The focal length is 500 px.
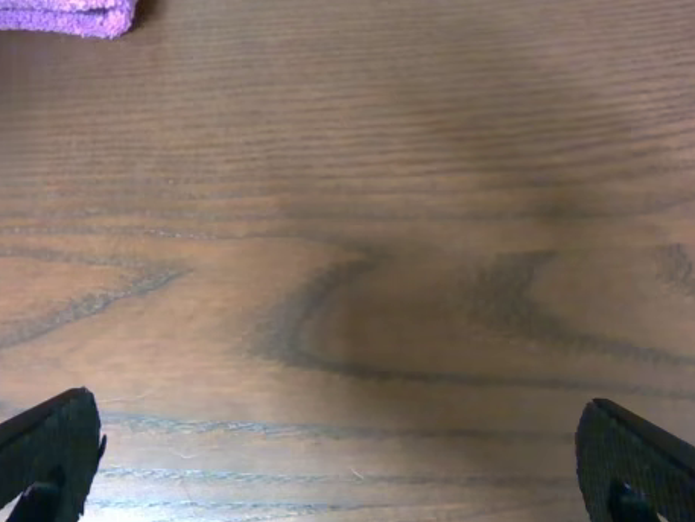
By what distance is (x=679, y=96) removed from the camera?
0.779 ft

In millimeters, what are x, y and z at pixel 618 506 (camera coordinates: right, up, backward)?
(46, -42, -86)

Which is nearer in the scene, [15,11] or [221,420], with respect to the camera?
[221,420]

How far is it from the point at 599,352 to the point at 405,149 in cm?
11.9

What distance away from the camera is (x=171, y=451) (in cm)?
18.8

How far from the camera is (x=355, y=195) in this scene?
0.221m

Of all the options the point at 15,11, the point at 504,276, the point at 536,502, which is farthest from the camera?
the point at 15,11

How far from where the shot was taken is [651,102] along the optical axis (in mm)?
237

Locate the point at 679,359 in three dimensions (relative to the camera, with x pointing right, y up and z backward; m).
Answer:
(0.133, -0.040, -0.200)

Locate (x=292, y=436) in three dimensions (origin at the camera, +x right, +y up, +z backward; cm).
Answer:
(-2.1, -6.7, -19.0)

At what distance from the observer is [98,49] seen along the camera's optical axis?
0.801 ft

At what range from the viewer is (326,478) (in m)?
0.186

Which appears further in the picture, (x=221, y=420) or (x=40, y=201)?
(x=40, y=201)

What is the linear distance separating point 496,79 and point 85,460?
0.753 feet

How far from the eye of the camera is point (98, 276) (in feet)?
0.684

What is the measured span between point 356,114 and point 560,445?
0.541ft

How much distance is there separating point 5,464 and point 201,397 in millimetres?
129

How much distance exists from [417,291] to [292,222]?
0.202ft

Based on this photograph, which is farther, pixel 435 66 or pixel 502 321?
pixel 435 66

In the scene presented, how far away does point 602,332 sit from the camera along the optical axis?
8.01 inches

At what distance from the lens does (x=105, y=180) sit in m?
0.222

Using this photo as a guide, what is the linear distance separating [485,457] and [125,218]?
18.0 cm

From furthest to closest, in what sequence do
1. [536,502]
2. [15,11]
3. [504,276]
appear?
[15,11], [504,276], [536,502]
